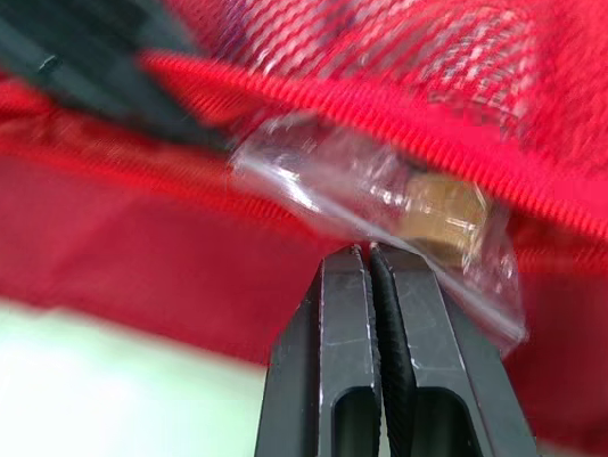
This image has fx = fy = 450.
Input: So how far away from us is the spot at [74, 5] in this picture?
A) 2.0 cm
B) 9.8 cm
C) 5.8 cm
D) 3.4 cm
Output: B)
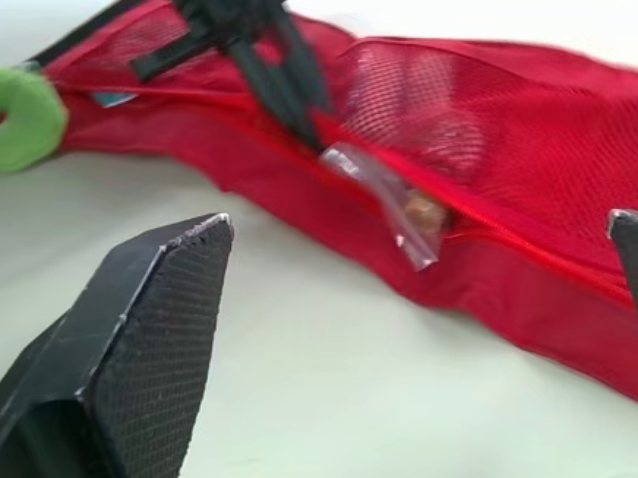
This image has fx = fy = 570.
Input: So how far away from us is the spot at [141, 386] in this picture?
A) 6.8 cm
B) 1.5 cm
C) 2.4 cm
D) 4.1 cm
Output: A)
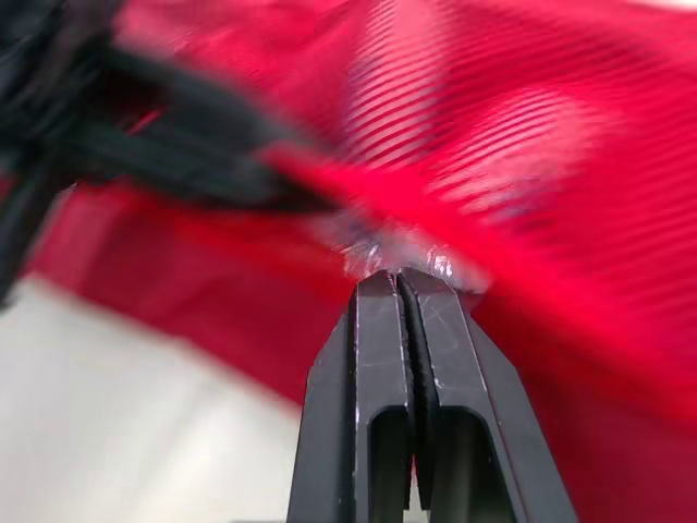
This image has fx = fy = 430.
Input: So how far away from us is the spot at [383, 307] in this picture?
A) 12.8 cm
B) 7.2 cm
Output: B)
